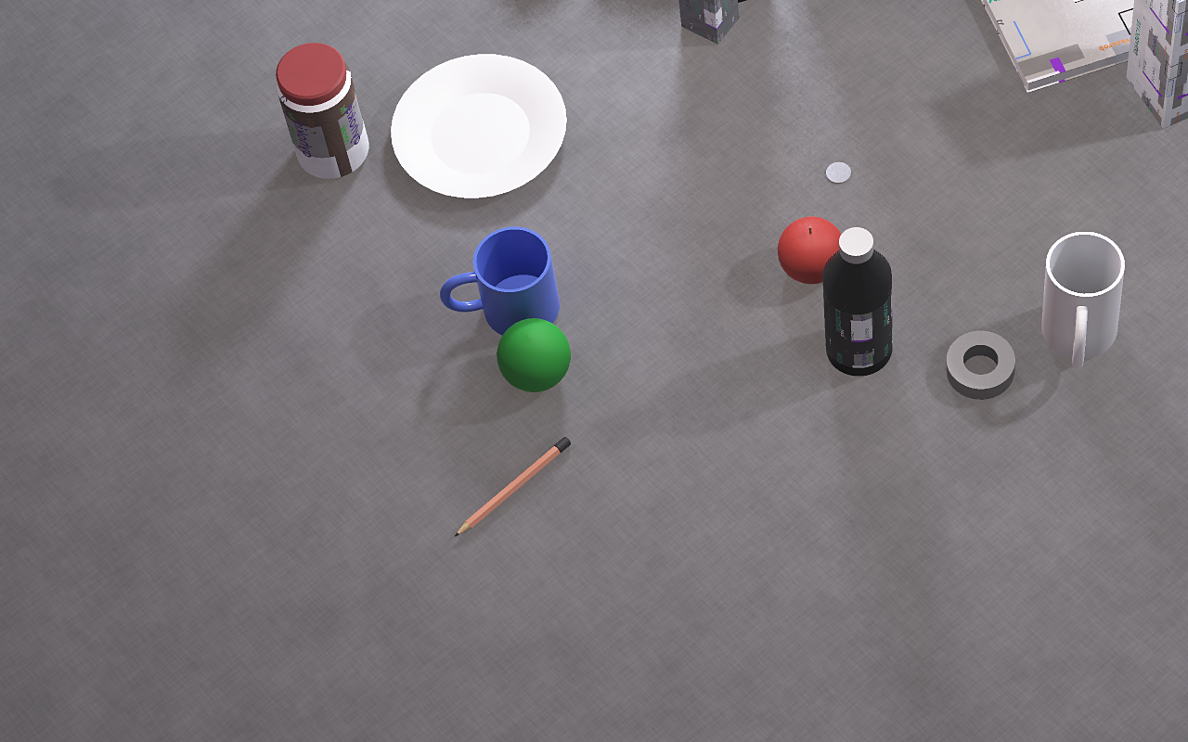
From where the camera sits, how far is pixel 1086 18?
114.74 inches

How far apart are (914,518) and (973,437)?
0.10m

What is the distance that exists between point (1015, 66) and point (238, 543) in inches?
34.91

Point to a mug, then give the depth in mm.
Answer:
[1082, 296], 2644 mm

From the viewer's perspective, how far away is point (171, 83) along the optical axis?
9.830 feet

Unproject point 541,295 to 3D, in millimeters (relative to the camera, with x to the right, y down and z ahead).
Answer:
(-48, -70, 2755)

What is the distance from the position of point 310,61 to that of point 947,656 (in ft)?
2.70

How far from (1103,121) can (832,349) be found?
37.7cm

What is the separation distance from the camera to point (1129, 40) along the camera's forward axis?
2896mm

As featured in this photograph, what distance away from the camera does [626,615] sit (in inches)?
104.01

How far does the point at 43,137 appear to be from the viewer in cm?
297.5

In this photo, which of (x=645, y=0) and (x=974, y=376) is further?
(x=645, y=0)

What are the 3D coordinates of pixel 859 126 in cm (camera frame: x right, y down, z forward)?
(25.8, -23.7, 289.2)

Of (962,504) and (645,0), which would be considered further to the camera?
(645,0)

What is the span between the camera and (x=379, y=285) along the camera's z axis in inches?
112.10

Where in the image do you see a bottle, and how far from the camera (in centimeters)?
[858, 305], 264.3 centimeters

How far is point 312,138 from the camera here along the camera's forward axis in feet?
9.36

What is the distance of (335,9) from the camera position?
3026 millimetres
